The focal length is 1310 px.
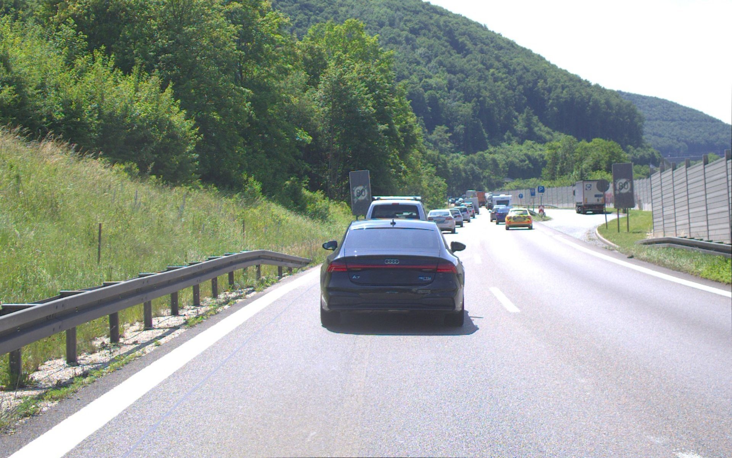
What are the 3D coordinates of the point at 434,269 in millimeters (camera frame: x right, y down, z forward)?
(874, 545, 16047)

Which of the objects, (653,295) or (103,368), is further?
(653,295)

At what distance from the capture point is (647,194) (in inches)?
2595

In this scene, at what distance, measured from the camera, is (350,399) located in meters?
10.7

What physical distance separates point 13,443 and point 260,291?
16.2m

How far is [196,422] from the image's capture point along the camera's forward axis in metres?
9.45

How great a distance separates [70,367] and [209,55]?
180ft

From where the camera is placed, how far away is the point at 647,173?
216 ft

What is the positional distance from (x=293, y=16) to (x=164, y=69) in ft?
54.0

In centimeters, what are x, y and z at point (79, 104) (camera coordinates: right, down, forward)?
(-1152, -483, 5306)

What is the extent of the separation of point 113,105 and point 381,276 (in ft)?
133

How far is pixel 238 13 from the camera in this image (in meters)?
73.3

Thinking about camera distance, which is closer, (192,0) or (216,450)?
(216,450)

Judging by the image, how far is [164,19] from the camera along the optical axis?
6493 cm

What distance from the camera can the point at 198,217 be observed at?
138 feet

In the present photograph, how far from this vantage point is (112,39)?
6723 cm

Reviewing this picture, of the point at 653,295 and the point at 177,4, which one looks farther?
the point at 177,4

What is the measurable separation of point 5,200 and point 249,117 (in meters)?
40.7

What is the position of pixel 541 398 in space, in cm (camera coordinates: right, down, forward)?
(145, 141, 1064)

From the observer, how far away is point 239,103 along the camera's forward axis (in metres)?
64.3

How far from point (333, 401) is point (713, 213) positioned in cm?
3507

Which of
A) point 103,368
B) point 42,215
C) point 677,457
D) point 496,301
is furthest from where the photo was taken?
point 42,215

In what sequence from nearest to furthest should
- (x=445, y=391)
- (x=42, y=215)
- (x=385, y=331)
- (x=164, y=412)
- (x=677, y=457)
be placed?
(x=677, y=457) < (x=164, y=412) < (x=445, y=391) < (x=385, y=331) < (x=42, y=215)
